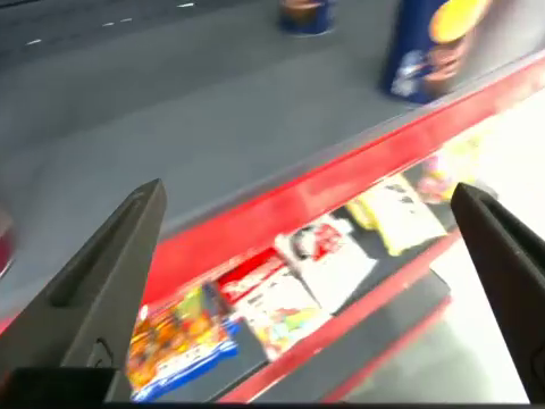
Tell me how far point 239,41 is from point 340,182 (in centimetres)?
23.2

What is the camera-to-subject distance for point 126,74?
373mm

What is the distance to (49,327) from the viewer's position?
72mm

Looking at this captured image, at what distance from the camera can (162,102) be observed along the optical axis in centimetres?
33.7

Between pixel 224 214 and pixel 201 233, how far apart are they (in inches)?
0.78

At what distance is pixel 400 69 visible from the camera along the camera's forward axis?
1.084 ft

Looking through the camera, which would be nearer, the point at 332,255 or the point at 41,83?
the point at 41,83

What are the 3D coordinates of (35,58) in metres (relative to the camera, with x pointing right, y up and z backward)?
(-0.253, 0.156, -0.401)

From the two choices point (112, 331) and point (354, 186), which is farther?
point (354, 186)

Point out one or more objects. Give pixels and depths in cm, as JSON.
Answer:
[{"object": "blue can", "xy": [427, 51], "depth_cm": 30.7}]

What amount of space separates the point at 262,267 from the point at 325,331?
0.15 meters

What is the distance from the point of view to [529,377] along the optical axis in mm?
85

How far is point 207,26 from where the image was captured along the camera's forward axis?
450mm

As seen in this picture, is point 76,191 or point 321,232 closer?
point 76,191

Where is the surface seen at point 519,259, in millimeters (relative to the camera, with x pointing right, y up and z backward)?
(62, -14, -89)

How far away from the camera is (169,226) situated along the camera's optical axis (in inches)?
9.52

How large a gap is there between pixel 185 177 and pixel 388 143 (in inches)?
6.54

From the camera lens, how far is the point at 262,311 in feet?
2.00
